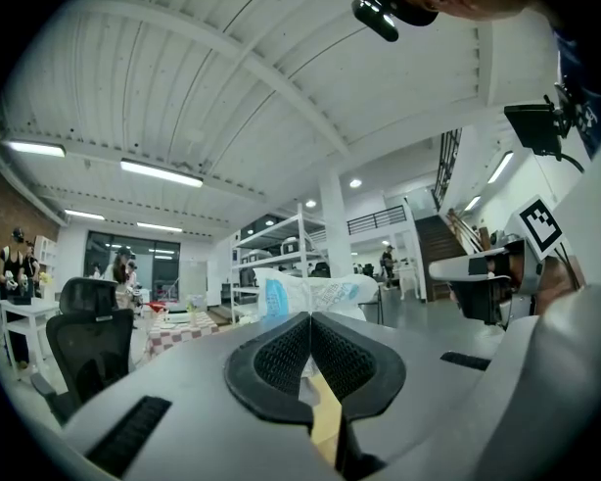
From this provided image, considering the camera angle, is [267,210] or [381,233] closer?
[267,210]

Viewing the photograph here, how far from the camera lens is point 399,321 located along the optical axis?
1.858 metres

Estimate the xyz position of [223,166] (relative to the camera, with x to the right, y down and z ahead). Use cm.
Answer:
(-121.2, -116.6, 205.0)

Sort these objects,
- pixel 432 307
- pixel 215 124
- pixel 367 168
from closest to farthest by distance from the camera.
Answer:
pixel 215 124
pixel 432 307
pixel 367 168

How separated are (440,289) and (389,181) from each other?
5105mm

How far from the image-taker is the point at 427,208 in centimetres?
603.9

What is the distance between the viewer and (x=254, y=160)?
2044 mm

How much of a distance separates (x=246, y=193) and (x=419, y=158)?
21.935 feet

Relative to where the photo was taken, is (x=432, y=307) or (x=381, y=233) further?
(x=381, y=233)

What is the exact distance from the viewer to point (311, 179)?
7.475 ft

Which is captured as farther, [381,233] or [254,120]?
[381,233]

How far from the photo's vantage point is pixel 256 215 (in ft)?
11.094

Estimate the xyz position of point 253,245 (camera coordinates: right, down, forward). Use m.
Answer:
(-0.933, 0.097, 2.848)

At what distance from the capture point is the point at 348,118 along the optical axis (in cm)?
143.3

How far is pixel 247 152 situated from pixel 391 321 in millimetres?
3370

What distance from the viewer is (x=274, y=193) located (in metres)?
2.906

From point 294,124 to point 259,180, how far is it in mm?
1250

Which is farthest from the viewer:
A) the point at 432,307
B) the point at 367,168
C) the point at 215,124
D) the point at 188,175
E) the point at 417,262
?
the point at 367,168

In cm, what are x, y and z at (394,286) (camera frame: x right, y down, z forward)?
(350.2, 172.6, 480.9)

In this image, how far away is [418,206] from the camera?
629.2 cm

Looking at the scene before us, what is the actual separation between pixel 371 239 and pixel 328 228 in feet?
19.435

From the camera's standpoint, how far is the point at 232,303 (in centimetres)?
260.7

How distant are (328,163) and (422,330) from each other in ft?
8.751
